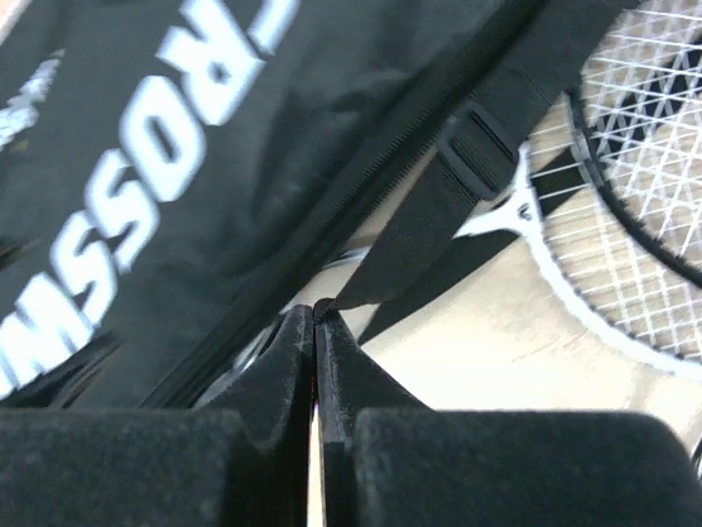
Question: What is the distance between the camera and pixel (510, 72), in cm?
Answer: 22.7 cm

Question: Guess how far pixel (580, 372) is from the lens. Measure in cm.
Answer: 26.2 cm

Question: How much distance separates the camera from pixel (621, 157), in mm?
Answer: 243 mm

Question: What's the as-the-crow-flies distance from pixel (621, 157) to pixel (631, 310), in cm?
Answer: 6.8 cm

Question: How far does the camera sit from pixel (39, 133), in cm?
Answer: 30.8 cm

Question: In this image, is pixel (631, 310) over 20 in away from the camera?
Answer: no

